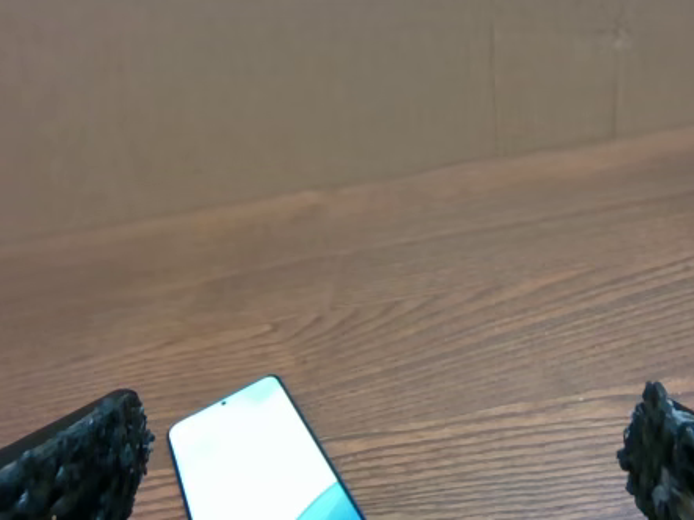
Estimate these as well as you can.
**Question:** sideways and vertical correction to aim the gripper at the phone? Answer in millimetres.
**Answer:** 78 mm left and 166 mm down

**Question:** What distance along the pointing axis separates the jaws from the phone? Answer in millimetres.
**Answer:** around 127 mm

